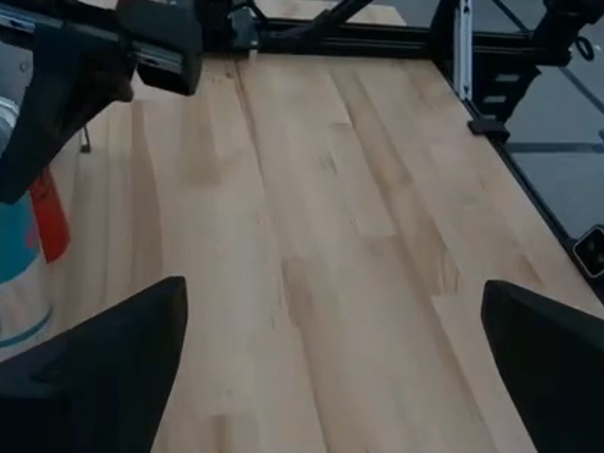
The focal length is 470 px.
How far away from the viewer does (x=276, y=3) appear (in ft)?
2.631

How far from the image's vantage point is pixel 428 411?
38.5 centimetres

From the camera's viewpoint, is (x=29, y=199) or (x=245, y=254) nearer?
(x=29, y=199)

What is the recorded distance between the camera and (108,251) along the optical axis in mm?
431

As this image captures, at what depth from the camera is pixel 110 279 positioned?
1.356ft

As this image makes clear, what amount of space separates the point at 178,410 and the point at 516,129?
2.265 metres

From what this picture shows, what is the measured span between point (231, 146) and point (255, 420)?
0.317 m

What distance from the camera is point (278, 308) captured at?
16.65 inches

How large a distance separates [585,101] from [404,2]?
48.62 inches

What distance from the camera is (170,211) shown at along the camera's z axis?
1.555ft

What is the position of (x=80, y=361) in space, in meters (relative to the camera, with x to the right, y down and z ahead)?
(-0.031, 0.019, 0.065)

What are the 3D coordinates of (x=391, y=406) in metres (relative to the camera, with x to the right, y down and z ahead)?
(0.073, 0.148, 0.383)

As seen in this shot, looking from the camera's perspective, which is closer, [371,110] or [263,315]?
[263,315]

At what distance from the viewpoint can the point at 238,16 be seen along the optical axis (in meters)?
0.666

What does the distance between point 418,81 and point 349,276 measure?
0.409 m

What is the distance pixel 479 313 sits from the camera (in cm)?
45.8

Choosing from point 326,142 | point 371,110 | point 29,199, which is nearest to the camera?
point 29,199

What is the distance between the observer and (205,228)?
18.42 inches

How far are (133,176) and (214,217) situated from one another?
10.0 centimetres

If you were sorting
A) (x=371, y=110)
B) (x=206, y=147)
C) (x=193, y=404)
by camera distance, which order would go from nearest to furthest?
(x=193, y=404) → (x=206, y=147) → (x=371, y=110)

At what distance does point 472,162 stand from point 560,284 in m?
0.194

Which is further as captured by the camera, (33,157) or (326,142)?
(326,142)

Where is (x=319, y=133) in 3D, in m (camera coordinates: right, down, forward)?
(0.022, -0.119, 0.597)
